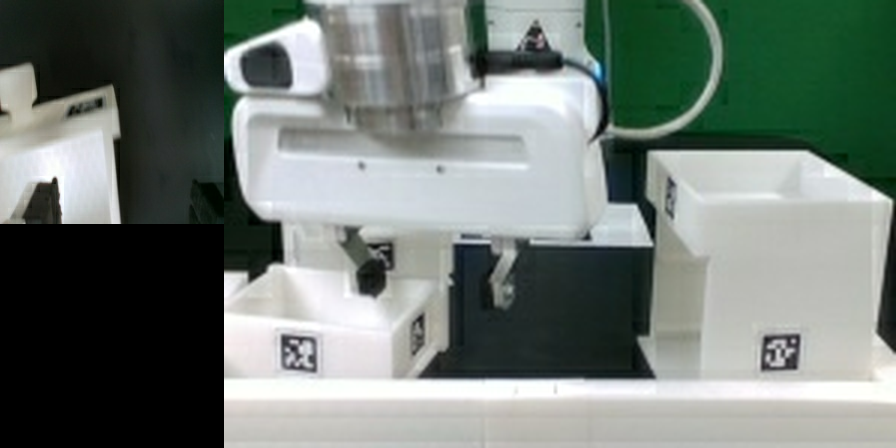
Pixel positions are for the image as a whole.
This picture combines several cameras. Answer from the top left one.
distance from the table @ (x=160, y=100) to point (x=56, y=168) is roughly 8.5 cm
From the viewpoint of this photo, the table @ (x=160, y=100) is 12.2 cm away.
Point (x=56, y=168) sits 12.1 cm from the camera.
Point (x=73, y=129) sits 7.7 cm from the camera.
The knob @ (x=18, y=88) and point (x=85, y=130) are 4.0 cm apart.
The distance from point (x=155, y=120) to point (x=73, y=129) is 7.0 cm.
Looking through the camera, the knob @ (x=18, y=88) is about 8.5 cm away.
A straight line from point (x=10, y=99) to point (x=142, y=170) would be 9.5 cm long.
